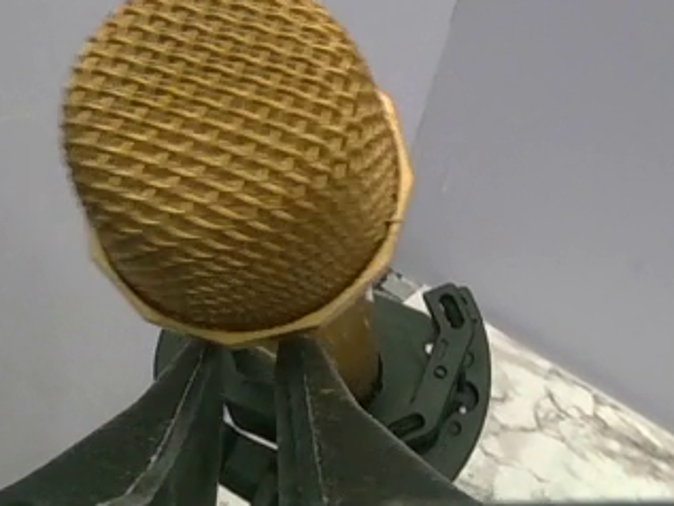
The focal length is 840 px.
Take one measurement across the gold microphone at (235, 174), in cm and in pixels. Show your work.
Real span ≈ 4.7 cm
Opposite edges: (62, 146), (404, 202)
Span in pixels = √((404 - 62)² + (202 - 146)²) = 347 px
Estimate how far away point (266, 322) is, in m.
0.118
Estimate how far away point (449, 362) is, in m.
0.238
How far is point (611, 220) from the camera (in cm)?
65.4
